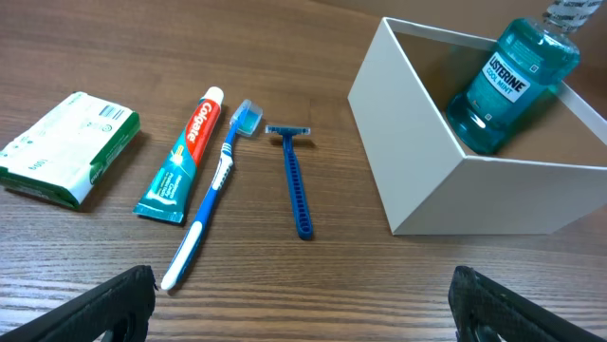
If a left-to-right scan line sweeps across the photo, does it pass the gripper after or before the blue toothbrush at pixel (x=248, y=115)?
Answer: After.
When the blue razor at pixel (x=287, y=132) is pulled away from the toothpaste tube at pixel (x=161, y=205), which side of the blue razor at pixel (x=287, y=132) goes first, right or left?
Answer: Right.
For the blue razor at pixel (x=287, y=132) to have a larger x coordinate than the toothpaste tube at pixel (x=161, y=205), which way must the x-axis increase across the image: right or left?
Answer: Right.
